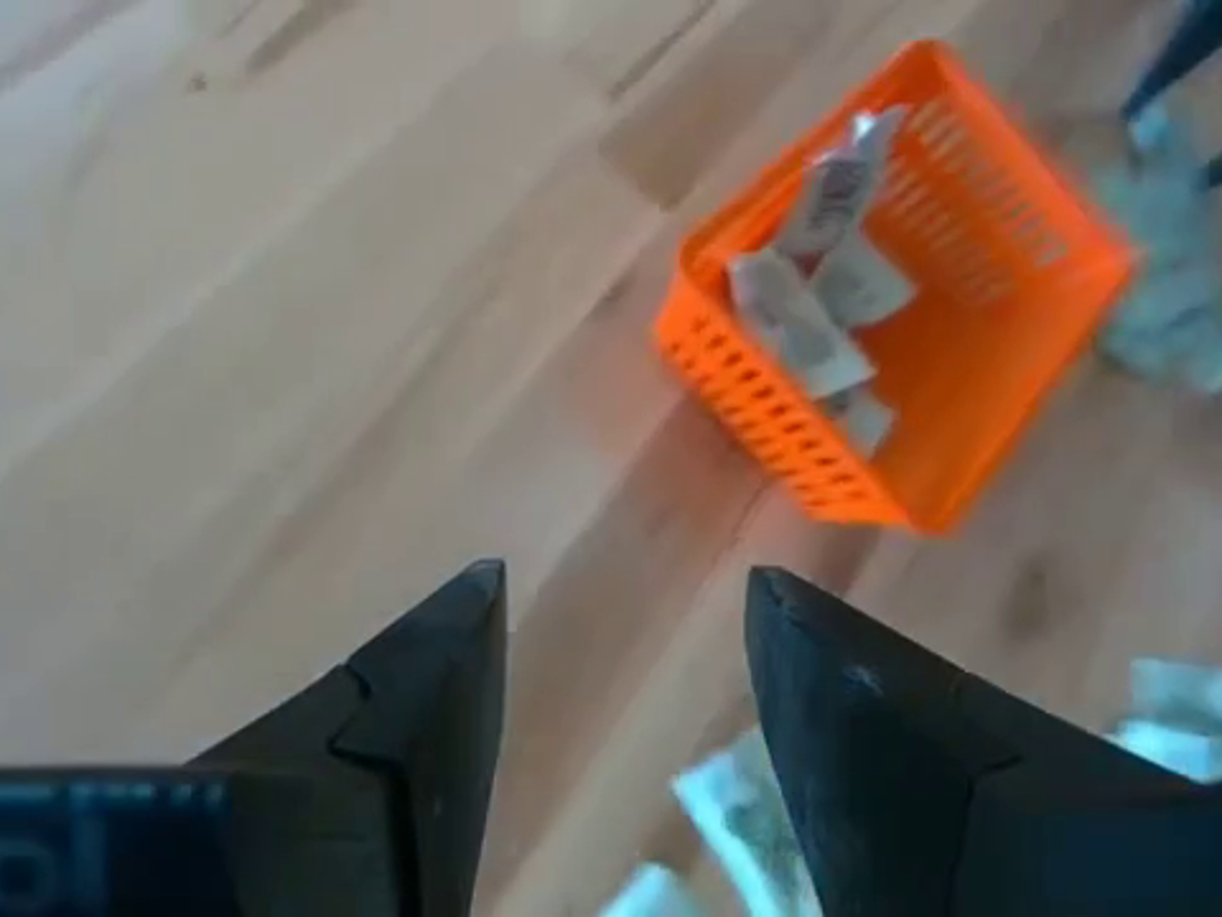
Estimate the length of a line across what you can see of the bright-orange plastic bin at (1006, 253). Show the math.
Physical size ~ 15.2 cm
Edges: (746, 447), (1054, 169)
Size in pixels = sqrt((1054 - 746)**2 + (447 - 169)**2) = 415 px
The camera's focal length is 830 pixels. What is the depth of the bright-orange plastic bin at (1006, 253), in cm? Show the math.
Distance from the camera = focal length * physical size / size in pixels = 830 * 15.2 / 415 = 30.4 cm
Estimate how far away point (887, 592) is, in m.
0.29
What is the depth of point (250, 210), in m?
0.26
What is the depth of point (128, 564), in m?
0.23
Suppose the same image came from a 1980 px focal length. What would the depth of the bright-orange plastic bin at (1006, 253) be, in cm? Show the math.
Distance from the camera = focal length * physical size / size in pixels = 1980 * 15.2 / 415 = 72.5 cm
